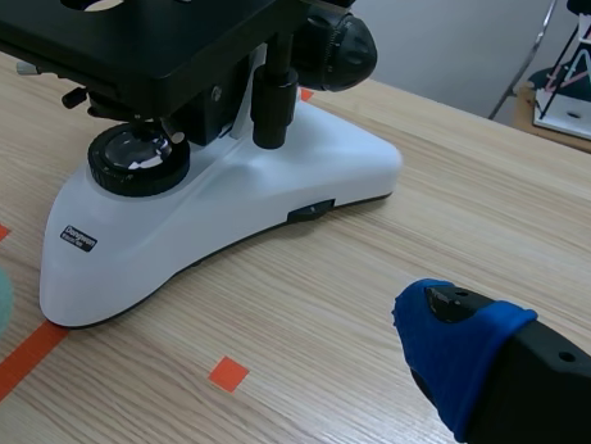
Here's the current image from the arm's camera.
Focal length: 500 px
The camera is 287 millimeters above the table.
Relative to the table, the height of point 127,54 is 185 millimeters.
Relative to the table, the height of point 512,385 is 213 millimeters.
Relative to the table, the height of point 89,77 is 175 millimeters.
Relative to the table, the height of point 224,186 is 60 millimeters.
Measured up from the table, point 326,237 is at 0 millimeters.
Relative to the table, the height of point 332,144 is 54 millimeters.
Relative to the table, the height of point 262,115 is 109 millimeters.
